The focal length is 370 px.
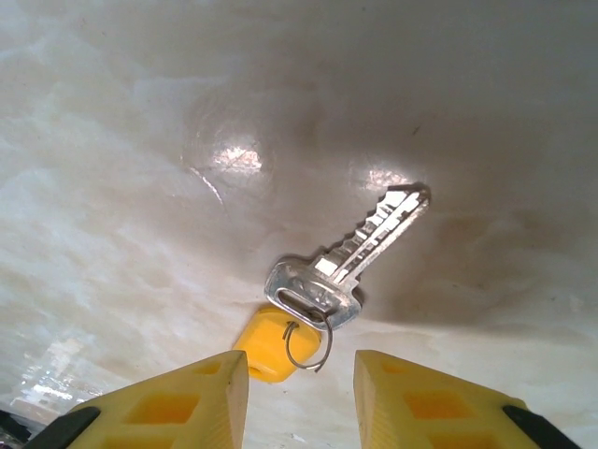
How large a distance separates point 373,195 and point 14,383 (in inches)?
11.80

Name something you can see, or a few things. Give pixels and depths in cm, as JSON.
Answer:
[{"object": "small silver key", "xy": [360, 247], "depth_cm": 8.3}]

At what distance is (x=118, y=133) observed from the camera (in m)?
0.081

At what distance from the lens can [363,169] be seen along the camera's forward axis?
0.070 m

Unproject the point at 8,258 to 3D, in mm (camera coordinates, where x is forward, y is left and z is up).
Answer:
(135, 108, -11)

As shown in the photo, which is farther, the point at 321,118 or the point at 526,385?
the point at 526,385

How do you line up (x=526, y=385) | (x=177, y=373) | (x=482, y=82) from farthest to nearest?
(x=526, y=385)
(x=177, y=373)
(x=482, y=82)

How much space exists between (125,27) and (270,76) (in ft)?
0.091

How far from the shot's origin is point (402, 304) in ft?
0.302

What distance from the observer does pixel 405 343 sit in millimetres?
102

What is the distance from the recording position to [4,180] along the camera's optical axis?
0.104m

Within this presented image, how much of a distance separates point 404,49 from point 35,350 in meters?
0.231

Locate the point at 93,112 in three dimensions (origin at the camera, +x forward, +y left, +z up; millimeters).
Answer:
(79, 45, 25)

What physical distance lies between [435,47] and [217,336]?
11.1 centimetres

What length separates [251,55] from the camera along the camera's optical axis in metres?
0.062

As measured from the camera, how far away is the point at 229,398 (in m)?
0.074

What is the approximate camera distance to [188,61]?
0.216 feet

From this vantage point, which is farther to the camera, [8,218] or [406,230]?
[8,218]
